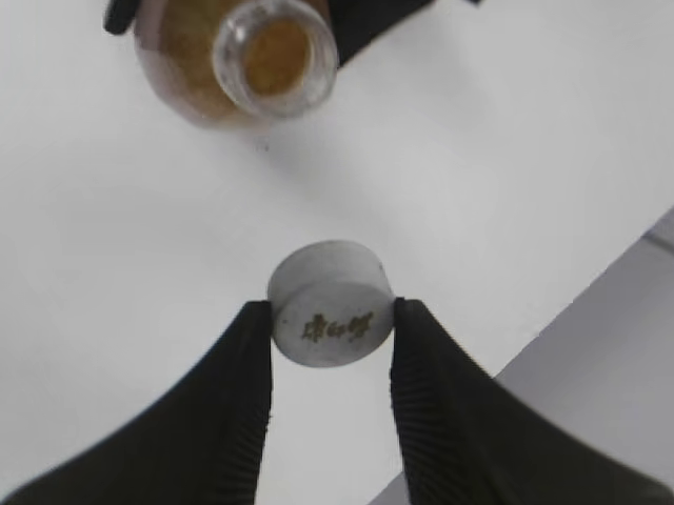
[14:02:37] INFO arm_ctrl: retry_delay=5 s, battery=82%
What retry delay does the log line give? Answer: The log line gives a retry delay of 5 s.
How far apart are the cap at (329, 305) and the surface at (123, 356) in real space, point to point, in mm? Answer in JSON. Answer: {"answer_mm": 321}
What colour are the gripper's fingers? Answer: The gripper's fingers are black.
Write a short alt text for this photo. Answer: A gripper holds a white cap over a pale surface, with an open brown bottle nearby.
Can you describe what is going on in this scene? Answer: A gripper with two dark fingers is holding a small white cap with brownish marks on its face. Beyond it, an amber-brown bottle with an open mouth lies on or above a plain white surface. The picture is a little blurry, and a grey area shows past the edge of the white surface.
